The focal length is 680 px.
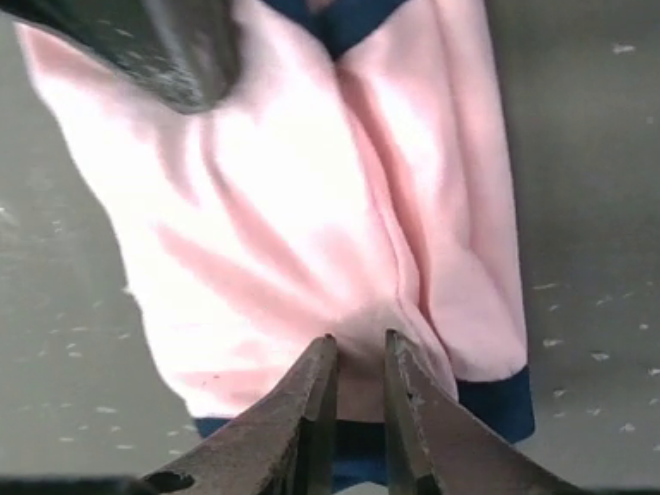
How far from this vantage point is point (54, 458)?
20.4 centimetres

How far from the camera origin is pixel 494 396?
13.5cm

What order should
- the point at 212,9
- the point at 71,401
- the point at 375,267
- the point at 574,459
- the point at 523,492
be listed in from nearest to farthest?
the point at 523,492
the point at 212,9
the point at 375,267
the point at 574,459
the point at 71,401

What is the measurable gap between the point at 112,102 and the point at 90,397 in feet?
0.306

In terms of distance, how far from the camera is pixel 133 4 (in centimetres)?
10.0

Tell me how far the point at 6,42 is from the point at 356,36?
0.084m

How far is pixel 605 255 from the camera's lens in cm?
13.5

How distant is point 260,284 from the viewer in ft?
0.460

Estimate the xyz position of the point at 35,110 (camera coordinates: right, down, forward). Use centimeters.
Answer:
(-6.6, -3.1, 15.7)

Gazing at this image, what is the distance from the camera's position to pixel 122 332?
177 mm

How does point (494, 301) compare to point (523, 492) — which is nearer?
point (523, 492)

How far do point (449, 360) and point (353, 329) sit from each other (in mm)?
21

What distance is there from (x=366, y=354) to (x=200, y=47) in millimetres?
69

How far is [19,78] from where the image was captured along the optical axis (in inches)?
6.08

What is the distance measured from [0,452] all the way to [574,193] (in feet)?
0.600

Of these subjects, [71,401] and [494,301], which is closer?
[494,301]

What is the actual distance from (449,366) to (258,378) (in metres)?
0.043

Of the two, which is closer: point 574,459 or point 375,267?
point 375,267

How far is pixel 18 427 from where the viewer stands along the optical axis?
20.2cm

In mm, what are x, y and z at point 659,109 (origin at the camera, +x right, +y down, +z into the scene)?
(61, -26, 121)

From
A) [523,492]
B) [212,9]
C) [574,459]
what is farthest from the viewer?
[574,459]

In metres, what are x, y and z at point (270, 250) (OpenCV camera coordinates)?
(-0.012, 0.001, 0.137)

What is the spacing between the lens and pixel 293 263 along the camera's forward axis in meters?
0.137
